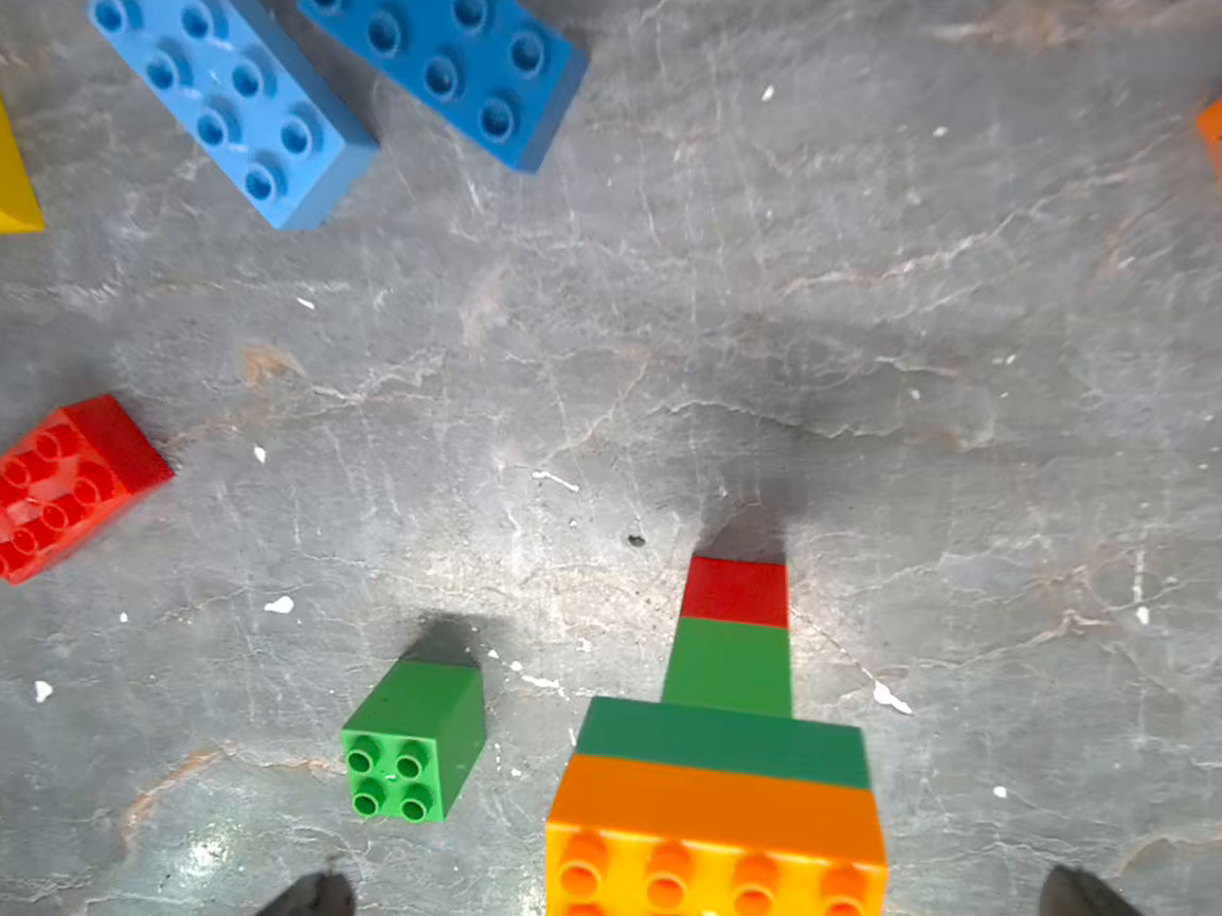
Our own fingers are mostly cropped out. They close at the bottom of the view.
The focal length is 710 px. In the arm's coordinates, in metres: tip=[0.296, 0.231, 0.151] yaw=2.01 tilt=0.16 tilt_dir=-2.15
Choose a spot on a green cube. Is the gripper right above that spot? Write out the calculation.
Green cube: pixel (732, 663)
Going straight down, the gripper lands at: (743, 518)
Error right in the picture ≈ 0.000 m
Error up in the picture ≈ -0.017 m
Picture right, in the arm's axes = (cos(yaw), sin(yaw)) = (cos(2.01), sin(2.01)) = (-0.425, 0.905)
Picture up, in the arm's axes = (-sin(yaw), cos(yaw)) = (-0.905, -0.425)
Move = error right * picture right + error up * picture up = 0.000 * (-0.425, 0.905) + (-0.017) * (-0.905, -0.425) = (0.015, 0.007) m
New position = tip + move = (0.296, 0.231) + (0.015, 0.007) = (0.311, 0.238) m
Length of the move = sqrt(0.015^2 + 0.007^2) = 0.017 m
Lined up (within 0.02 m)? 0.017 < 0.02, so yes
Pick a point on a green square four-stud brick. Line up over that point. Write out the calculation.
Green square four-stud brick: pixel (414, 738)
Going straight down, the gripper lands at: (743, 518)
Error right in the picture ≈ -0.102 m
Error up in the picture ≈ -0.059 m
Picture right, in the arm's axes = (cos(yaw), sin(yaw)) = (cos(2.01), sin(2.01)) = (-0.425, 0.905)
Picture up, in the arm's axes = (-sin(yaw), cos(yaw)) = (-0.905, -0.425)
Move = error right * picture right + error up * picture up = -0.102 * (-0.425, 0.905) + (-0.059) * (-0.905, -0.425) = (0.097, -0.067) m
New position = tip + move = (0.296, 0.231) + (0.097, -0.067) = (0.393, 0.164) m
Length of the move = sqrt(0.097^2 + (-0.067)^2) = 0.118 m
Already lined up (within 0.02 m)? 0.118 >= 0.02, so no
